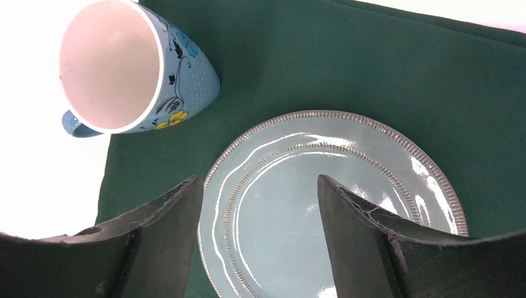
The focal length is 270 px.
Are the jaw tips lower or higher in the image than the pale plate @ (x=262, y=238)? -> higher
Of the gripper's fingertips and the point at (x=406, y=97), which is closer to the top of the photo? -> the point at (x=406, y=97)
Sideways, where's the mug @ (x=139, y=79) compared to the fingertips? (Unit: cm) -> left 10.1 cm
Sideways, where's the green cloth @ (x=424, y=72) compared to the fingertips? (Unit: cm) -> right 12.7 cm
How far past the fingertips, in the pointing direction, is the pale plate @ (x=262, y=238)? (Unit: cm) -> about 1.3 cm
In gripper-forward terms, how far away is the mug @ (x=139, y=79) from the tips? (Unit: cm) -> about 10.7 cm
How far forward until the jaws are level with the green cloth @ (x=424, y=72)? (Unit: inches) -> about 3.7 in
